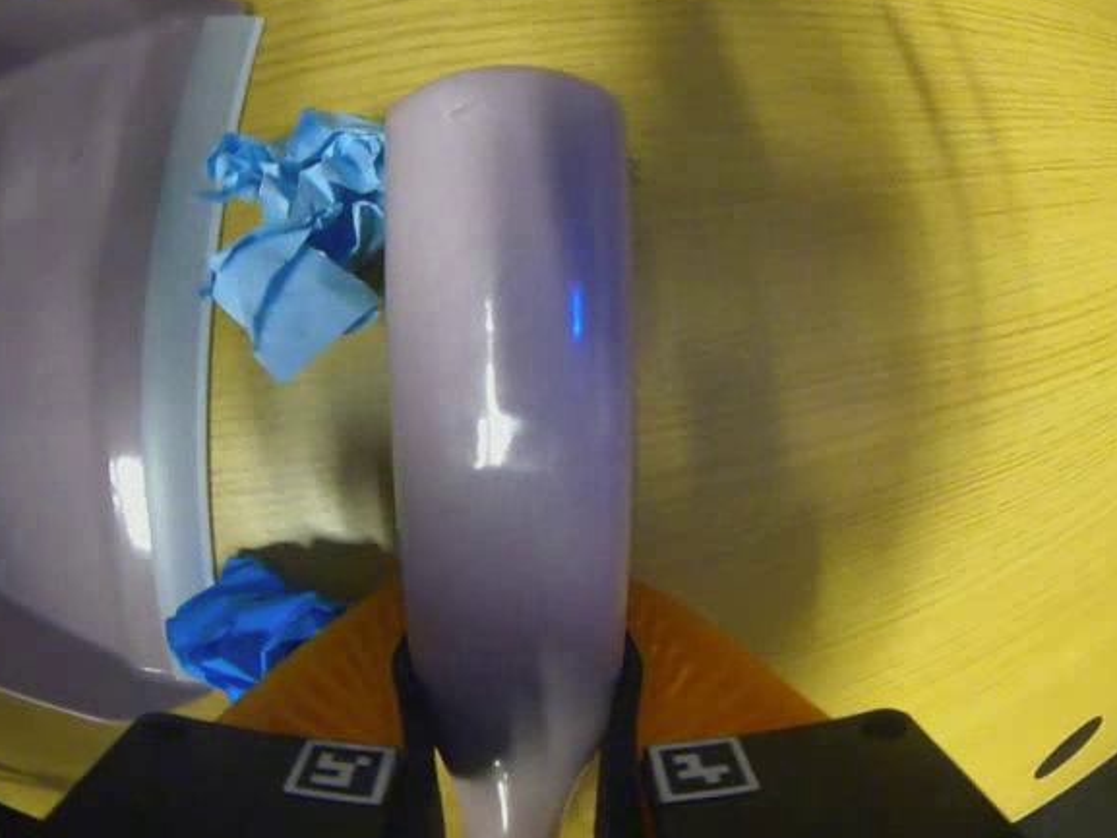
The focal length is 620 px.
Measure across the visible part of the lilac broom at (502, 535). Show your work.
Physical size ≈ 3.8 cm
Opposite edges: (397, 538), (628, 533)
Size in pixels = √((628 - 397)² + (538 - 533)²) = 231 px
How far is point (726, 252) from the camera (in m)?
0.157
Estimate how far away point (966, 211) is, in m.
0.154
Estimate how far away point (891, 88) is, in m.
0.154
